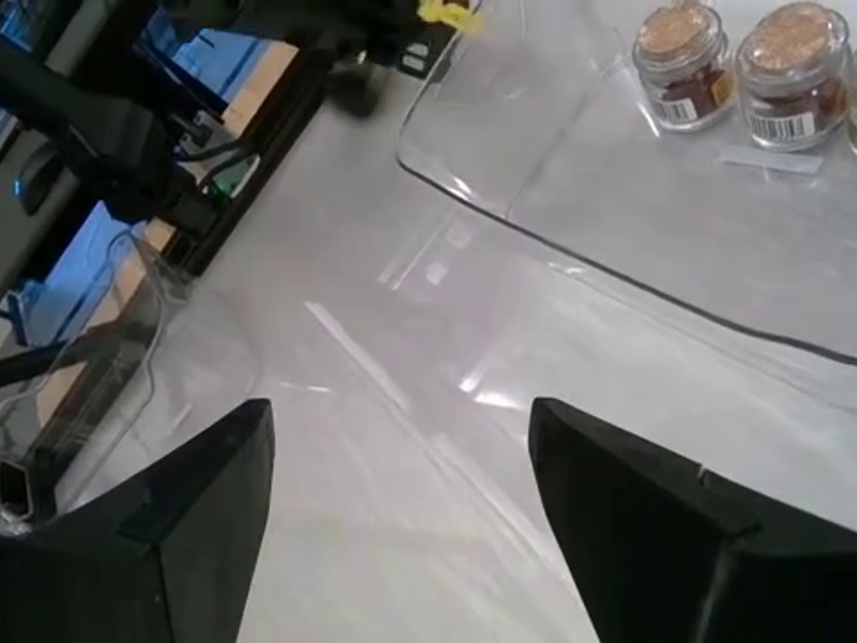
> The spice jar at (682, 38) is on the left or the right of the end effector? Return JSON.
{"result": "right"}
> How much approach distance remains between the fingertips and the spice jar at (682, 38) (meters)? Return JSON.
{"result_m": 0.210}
